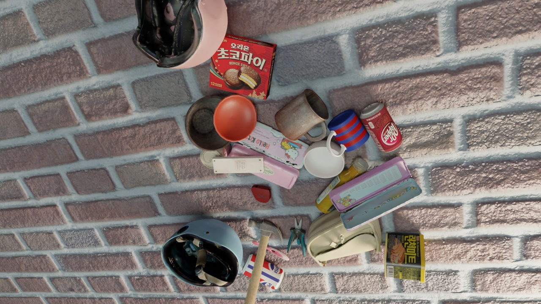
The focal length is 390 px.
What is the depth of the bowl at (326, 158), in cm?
101.7
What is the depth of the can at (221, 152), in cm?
108.7
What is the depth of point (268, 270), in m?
1.24
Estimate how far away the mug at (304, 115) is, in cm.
96.0
